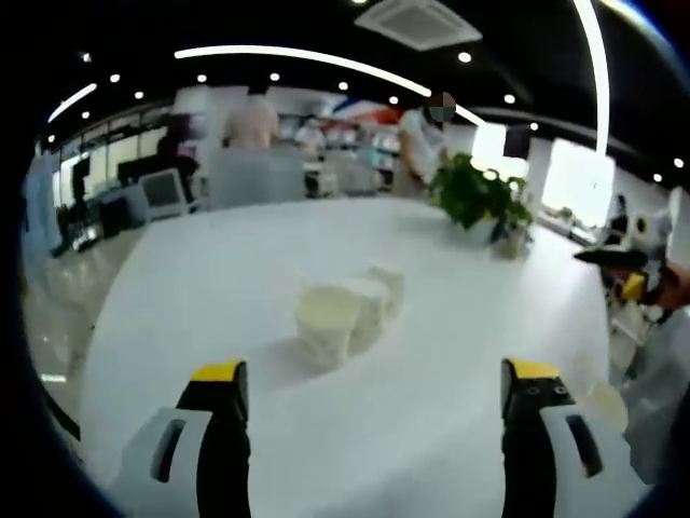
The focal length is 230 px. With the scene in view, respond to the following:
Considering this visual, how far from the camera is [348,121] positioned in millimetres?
4710

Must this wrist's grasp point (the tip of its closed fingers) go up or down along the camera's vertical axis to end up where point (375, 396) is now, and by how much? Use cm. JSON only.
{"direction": "down", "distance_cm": 9.7}

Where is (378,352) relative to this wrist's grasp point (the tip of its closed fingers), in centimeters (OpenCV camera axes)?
(1.6, 6.5, 17.0)

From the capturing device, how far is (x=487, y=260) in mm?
640

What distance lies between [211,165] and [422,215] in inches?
37.56

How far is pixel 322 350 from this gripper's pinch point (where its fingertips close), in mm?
128

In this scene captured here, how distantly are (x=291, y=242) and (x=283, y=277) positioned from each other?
17.8cm

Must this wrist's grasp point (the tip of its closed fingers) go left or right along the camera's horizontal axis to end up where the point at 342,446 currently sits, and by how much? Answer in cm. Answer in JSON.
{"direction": "left", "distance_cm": 2.3}

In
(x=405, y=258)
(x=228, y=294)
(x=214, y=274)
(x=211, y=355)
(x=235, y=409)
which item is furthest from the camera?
(x=405, y=258)

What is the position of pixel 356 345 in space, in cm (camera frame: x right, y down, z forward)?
(-1.7, 10.6, 29.3)

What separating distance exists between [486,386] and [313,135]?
4.29 meters

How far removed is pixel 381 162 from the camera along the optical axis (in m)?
5.40

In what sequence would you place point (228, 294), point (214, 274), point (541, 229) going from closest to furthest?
point (228, 294) < point (214, 274) < point (541, 229)

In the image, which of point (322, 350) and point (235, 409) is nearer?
point (235, 409)

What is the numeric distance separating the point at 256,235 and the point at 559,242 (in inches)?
67.18

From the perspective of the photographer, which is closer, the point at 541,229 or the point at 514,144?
the point at 541,229

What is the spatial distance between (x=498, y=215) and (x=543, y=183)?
5.24 metres

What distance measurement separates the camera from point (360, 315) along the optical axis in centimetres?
26.6

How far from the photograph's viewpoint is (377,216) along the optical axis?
89.7cm

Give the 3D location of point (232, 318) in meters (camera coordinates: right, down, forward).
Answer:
(-0.208, 0.081, 0.299)

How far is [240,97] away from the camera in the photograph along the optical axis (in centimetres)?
321.0

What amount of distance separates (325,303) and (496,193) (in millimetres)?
633

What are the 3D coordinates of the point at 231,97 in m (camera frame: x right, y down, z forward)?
(-2.803, -3.412, 3.086)

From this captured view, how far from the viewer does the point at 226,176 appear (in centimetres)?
76.6

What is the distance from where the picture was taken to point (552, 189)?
3.82m

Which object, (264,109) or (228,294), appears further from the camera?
(264,109)

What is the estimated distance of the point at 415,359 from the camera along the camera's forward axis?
28.7 cm
